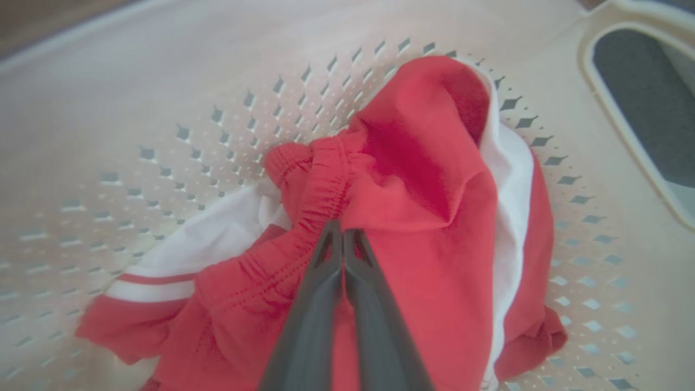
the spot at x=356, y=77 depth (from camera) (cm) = 14
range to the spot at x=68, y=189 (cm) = 9
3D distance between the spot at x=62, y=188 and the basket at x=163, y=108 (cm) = 5
